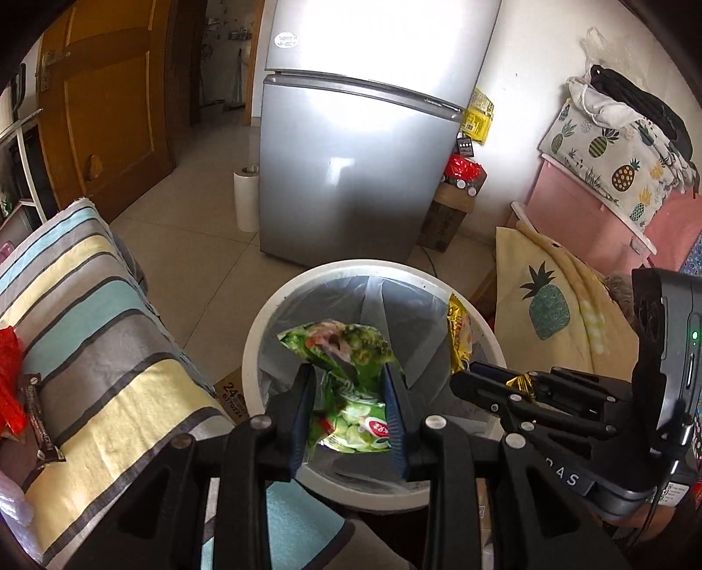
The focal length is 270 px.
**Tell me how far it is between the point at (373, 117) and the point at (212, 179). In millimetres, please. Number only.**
1134

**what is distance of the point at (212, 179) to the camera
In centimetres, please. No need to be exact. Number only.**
125

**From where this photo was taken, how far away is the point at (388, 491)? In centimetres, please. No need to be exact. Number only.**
16

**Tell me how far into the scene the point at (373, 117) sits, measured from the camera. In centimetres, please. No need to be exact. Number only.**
50

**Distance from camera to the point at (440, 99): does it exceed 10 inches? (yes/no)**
yes

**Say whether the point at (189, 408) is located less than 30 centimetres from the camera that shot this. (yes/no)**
yes

